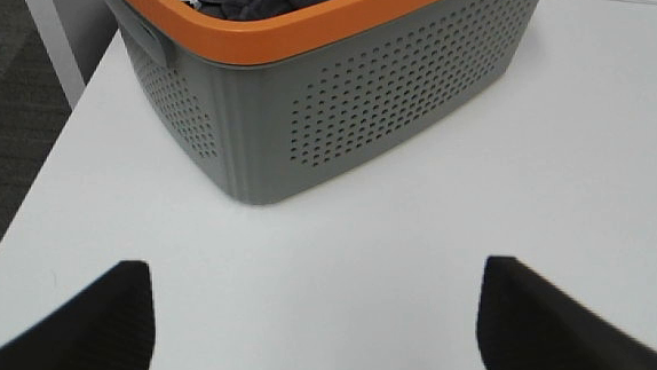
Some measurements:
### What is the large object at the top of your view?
It is a grey perforated plastic basket with an orange rim.

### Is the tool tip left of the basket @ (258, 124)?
No

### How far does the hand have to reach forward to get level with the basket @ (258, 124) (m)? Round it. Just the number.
0.25

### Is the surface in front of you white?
Yes, the surface is white.

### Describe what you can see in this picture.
A grey perforated basket with an orange rim and dark fabric-like contents sits on a white surface, with two dark gripper fingers at the bottom corners.

